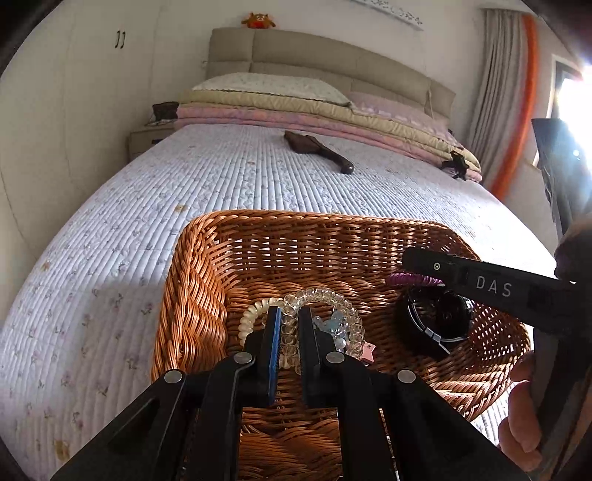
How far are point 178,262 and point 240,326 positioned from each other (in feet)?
0.20

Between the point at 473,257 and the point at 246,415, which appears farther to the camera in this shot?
the point at 473,257

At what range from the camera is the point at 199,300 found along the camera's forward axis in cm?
13.0

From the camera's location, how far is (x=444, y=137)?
94.4cm

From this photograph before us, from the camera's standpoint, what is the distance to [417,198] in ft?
1.56

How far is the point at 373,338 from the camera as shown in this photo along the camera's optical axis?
0.539 ft

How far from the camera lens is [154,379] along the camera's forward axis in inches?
2.94

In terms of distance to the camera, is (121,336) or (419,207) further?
(419,207)

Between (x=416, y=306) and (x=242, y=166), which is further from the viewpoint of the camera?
(x=242, y=166)

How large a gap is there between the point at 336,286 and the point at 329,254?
0.03 metres

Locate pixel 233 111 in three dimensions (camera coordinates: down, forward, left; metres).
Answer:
(-0.573, 0.778, 0.233)

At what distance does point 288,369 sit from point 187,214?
0.23 metres

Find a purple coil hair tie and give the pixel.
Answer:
[410, 279]

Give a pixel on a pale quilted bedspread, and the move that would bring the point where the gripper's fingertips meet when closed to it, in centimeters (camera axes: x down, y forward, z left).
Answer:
(258, 184), offset (-15.0, 23.9, 5.5)

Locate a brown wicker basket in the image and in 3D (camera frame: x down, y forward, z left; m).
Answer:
(192, 295), at (0.025, 0.123, 0.057)

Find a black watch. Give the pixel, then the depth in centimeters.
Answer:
[432, 317], 15.4 centimeters

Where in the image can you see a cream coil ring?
(252, 315)

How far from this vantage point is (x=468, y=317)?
13.9cm

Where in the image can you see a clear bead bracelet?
(333,299)

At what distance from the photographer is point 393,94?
48.20 inches

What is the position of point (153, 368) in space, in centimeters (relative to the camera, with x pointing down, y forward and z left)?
(5.1, 7.9, 6.1)

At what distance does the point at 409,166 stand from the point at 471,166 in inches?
27.15

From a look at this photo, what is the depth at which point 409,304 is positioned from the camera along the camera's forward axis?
15.9 centimetres
